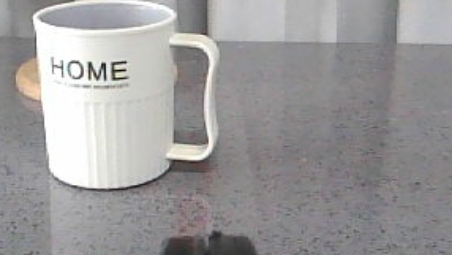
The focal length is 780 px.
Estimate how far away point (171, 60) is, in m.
0.452
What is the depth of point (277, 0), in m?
0.745
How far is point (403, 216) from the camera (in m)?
0.421
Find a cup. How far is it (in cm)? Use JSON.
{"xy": [109, 95], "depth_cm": 42.8}
